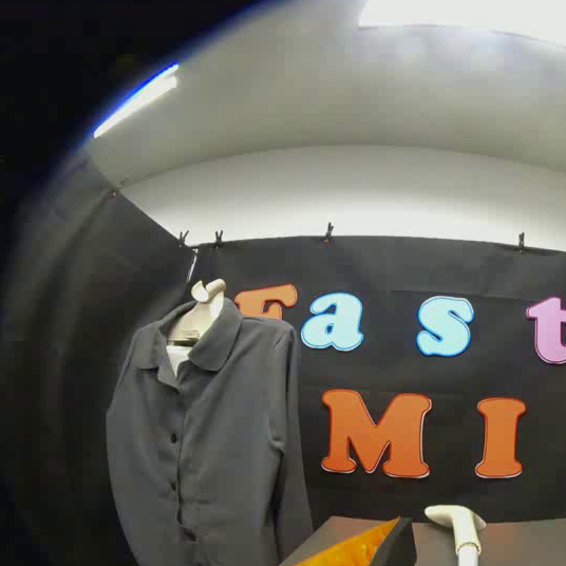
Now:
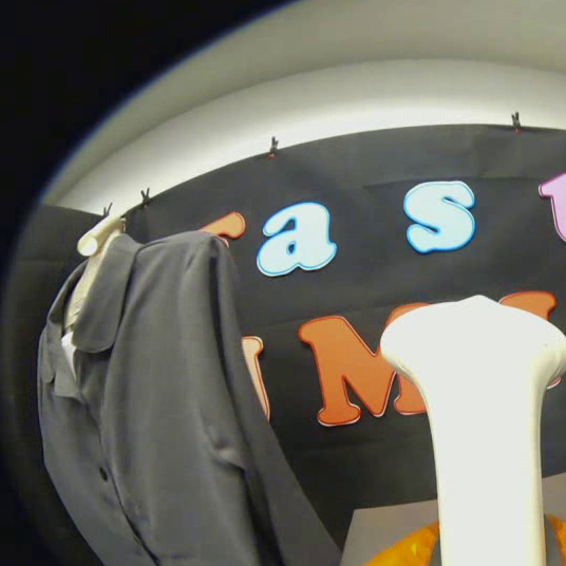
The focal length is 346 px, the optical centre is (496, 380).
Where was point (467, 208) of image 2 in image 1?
[466, 323]
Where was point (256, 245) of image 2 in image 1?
[302, 318]
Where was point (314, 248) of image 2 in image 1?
[346, 333]
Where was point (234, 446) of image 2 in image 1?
[284, 441]
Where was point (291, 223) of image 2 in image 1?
[333, 308]
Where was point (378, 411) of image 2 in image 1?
[369, 468]
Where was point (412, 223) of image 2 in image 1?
[422, 329]
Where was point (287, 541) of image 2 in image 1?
[286, 510]
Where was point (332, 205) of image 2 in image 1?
[365, 301]
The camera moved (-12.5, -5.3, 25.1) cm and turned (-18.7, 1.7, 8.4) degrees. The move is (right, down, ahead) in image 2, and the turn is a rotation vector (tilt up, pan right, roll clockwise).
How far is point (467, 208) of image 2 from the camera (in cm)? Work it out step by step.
In image 1: (466, 323)
Lens distortion: too large to triangulate
Estimated depth ~ 93.0 cm
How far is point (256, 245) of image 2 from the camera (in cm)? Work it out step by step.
In image 1: (302, 318)
Lens distortion: too large to triangulate
Estimated depth ~ 76.1 cm
